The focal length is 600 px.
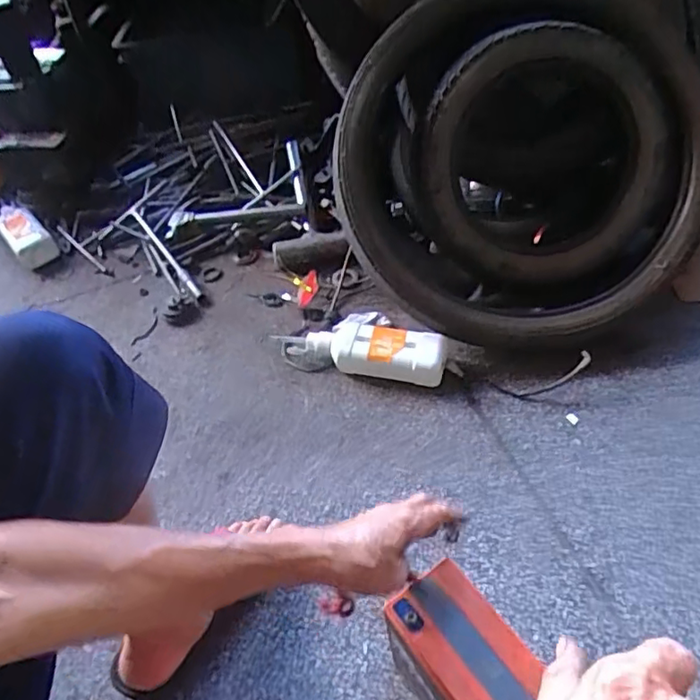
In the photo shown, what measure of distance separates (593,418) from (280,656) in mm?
516

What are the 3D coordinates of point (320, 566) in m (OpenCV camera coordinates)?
(-0.021, 0.152, 0.422)

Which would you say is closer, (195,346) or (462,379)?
(462,379)

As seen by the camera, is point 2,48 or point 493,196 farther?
point 2,48

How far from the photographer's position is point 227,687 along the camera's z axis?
2.138 ft

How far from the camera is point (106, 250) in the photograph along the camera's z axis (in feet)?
4.352

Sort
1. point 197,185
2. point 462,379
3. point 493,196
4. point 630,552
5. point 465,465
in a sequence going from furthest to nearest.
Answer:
1. point 197,185
2. point 493,196
3. point 462,379
4. point 465,465
5. point 630,552

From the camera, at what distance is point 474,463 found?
80.9 cm

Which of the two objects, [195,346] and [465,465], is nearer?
[465,465]

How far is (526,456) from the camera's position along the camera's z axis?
0.809 meters

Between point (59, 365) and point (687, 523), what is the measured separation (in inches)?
28.21

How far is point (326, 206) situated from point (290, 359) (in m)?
0.443

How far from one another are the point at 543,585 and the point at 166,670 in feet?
1.380

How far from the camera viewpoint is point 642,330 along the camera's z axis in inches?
34.79

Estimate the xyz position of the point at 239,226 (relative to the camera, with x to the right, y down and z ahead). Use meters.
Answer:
(-0.233, -0.261, 1.262)

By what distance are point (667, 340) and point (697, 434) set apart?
0.150 metres

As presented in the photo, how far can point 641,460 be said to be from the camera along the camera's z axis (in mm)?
789

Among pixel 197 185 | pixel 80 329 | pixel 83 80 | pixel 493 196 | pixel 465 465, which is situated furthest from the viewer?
pixel 83 80

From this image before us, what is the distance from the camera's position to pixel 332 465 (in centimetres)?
84.0

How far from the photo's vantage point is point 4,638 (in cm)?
30.5

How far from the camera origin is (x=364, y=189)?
1.193 m

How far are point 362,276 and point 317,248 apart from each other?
113 millimetres

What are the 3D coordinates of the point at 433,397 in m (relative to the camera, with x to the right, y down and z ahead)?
(0.126, 0.072, 0.899)
